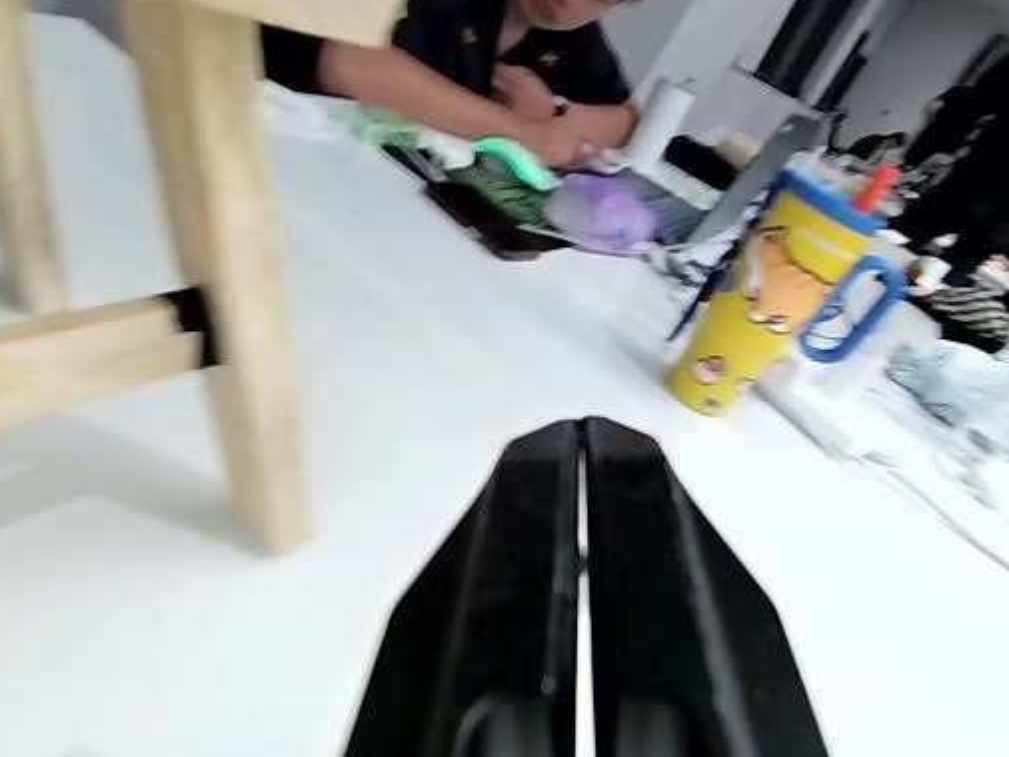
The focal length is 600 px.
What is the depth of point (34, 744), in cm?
18.0
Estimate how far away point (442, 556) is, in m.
0.069
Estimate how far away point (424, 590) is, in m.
0.066
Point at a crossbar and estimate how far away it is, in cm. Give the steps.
Pixel: (30, 370)
Edges: (33, 319), (61, 413)
Size in the image = sqrt((61 - 33)^2 + (413 - 319)^2) = 98 px
Actual size ≈ 2.4 cm
Distance from the camera = focal length * actual size / size in the image = 600 * 2.4 / 98 = 14.7 cm
